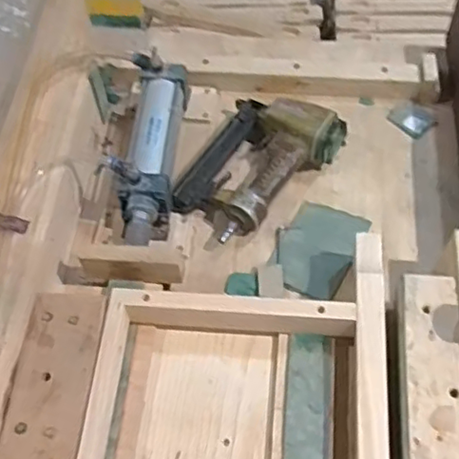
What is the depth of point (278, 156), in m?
0.761
